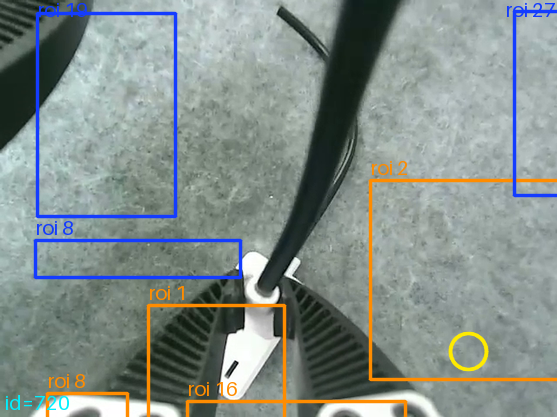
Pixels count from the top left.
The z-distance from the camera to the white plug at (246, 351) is 6.3 inches.
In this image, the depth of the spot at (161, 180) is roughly 7.1 inches.
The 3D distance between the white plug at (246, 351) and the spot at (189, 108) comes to 4.3 inches.
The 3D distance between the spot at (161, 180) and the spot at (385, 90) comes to 4.4 inches.
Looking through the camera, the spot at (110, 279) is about 6.9 inches away.
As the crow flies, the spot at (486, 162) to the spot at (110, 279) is 7.0 inches.
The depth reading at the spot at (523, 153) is 7.3 inches.
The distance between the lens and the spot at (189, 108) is 7.2 inches.
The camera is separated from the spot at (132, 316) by 6.8 inches.
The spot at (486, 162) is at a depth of 7.2 inches.
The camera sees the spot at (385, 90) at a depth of 7.3 inches.
